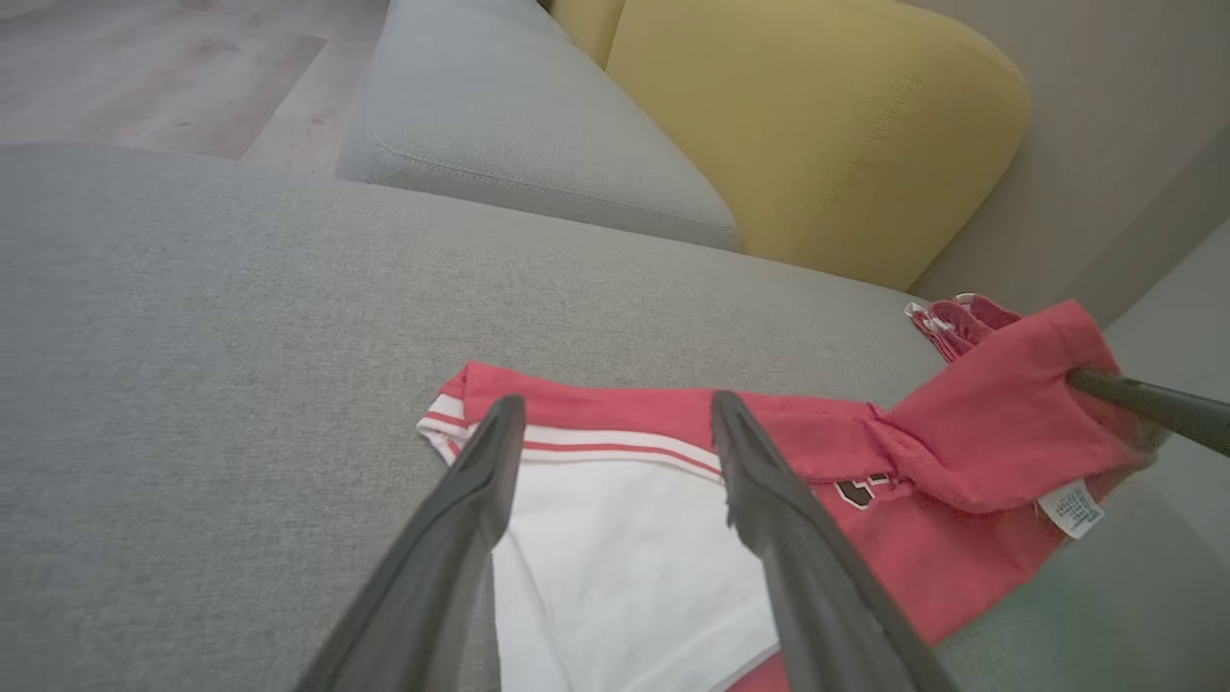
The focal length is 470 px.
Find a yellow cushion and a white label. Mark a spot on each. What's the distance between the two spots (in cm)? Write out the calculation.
Yellow cushion: pixel (816, 124), depth ≈ 67.3 cm
White label: pixel (1070, 507), depth ≈ 25.6 cm
Difference in the image plane ≈ 43.5 cm
Depth difference = 67.3 − 25.6 = 41.7 cm
Distance = √(difference in the image plane² + depth difference²) = √(43.5² + 41.7²) = 60.3 cm
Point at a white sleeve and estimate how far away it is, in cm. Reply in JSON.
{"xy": [625, 567], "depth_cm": 18.4}
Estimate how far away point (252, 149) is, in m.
1.036
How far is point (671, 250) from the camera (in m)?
0.459
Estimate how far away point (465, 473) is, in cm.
8.2
